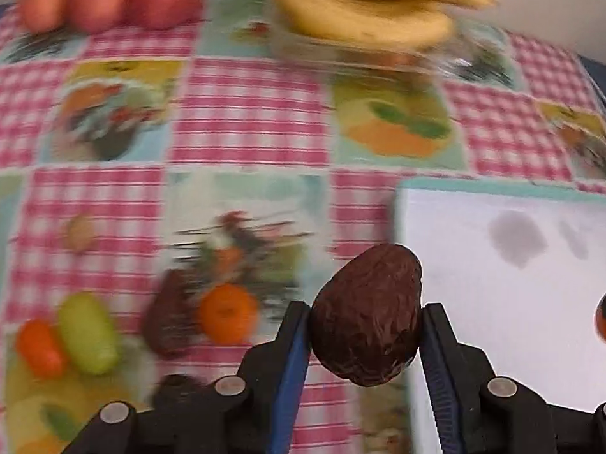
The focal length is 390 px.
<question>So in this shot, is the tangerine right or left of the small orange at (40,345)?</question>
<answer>right</answer>
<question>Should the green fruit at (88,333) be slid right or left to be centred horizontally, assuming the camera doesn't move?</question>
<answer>right</answer>
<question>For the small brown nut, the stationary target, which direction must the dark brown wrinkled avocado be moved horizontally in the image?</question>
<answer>left</answer>
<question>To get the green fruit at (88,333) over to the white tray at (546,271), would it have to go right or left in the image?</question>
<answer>right</answer>
